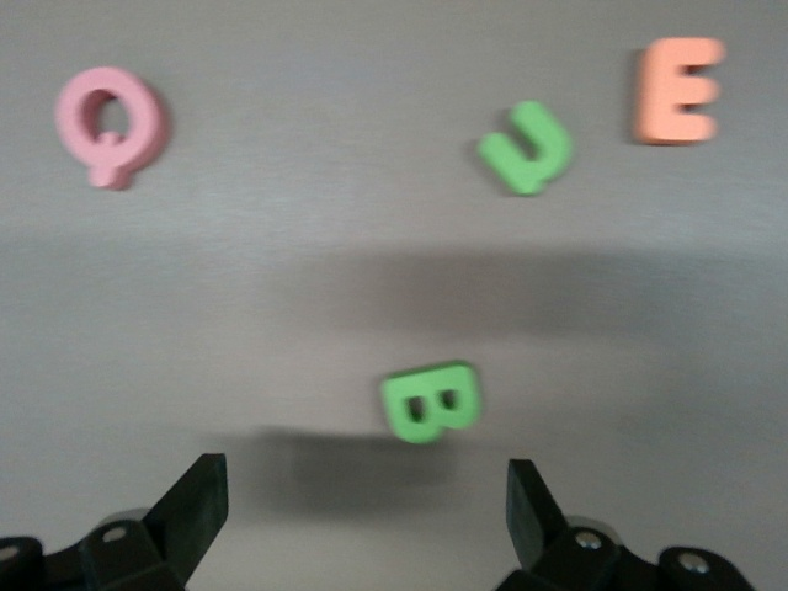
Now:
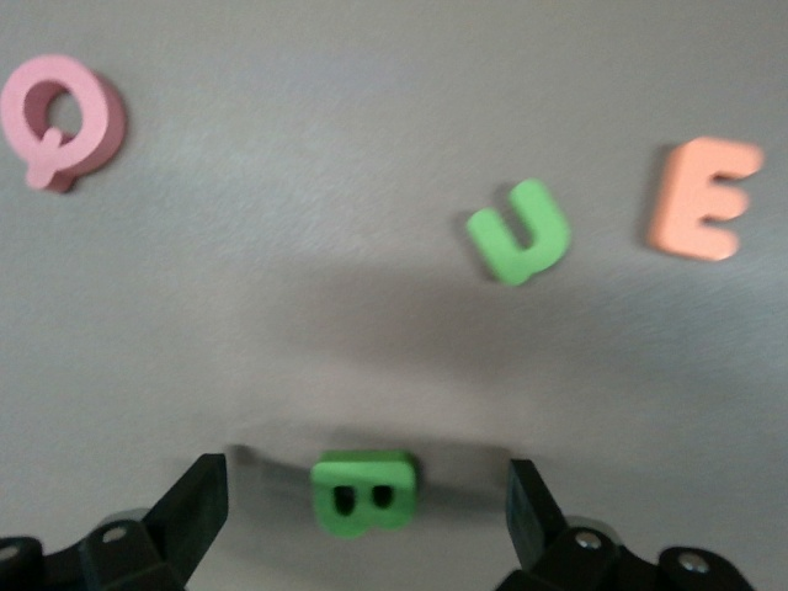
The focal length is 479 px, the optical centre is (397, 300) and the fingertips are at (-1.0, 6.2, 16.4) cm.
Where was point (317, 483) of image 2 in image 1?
[389, 399]
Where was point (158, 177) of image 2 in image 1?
[199, 166]
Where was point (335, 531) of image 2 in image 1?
[412, 436]
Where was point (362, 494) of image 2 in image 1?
[430, 401]
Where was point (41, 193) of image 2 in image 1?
[101, 191]
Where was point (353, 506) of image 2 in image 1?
[424, 413]
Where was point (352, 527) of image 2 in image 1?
[426, 430]
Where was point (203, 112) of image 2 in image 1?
[233, 100]
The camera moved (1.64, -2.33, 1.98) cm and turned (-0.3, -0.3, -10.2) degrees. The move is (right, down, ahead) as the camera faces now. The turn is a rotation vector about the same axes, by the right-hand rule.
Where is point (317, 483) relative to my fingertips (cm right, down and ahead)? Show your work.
Same point in image 1: (389, 399)
Lens distortion: small
Corrected for the turn = (389, 399) rotated by (0.3, 0.3, 10.2) degrees = (374, 394)
Shift in y = 394 − 483 = -89 px
Pixels from centre = 394 − 300 = 94 px
Depth = (focal length × move down − pixels from centre × move ahead) ÷ shift = (479 × (-2.33) − 94 × 1.98) ÷ (-89) = (-1116.07 − 186.12) ÷ (-89) = -1302.19 ÷ (-89) = 14.6 cm
Right of the camera = (x − centre x) × depth ÷ focal length = (317 − 397) × 14.6 ÷ 479 = -2.4 cm
Down from the camera = (y − centre y) × depth ÷ focal length = (483 − 300) × 14.6 ÷ 479 = 5.6 cm
Offset = (right, down, depth) − fingertips = (-2.4, 5.6, 14.6) − (-1.0, 6.2, 16.4) = (-1.4, -0.6, -1.8) cm
Between the fingers? yes
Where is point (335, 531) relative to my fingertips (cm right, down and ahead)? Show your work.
Same point in image 1: (412, 436)
Lens distortion: small
Corrected for the turn = (412, 436) rotated by (0.3, 0.3, 10.2) degrees = (390, 434)
Shift in y = 434 − 531 = -97 px
Pixels from centre = 434 − 300 = 134 px
Depth = (focal length × move down − pixels from centre × move ahead) ÷ shift = (479 × (-2.33) − 134 × 1.98) ÷ (-97) = (-1116.07 − 265.32) ÷ (-97) = -1381.39 ÷ (-97) = 14.2 cm
Right of the camera = (x − centre x) × depth ÷ focal length = (335 − 397) × 14.2 ÷ 479 = -1.8 cm
Down from the camera = (y − centre y) × depth ÷ focal length = (531 − 300) × 14.2 ÷ 479 = 6.8 cm
Offset = (right, down, depth) − fingertips = (-1.8, 6.8, 14.2) − (-1.0, 6.2, 16.4) = (-0.8, 0.6, -2.2) cm
Between the fingers? yes
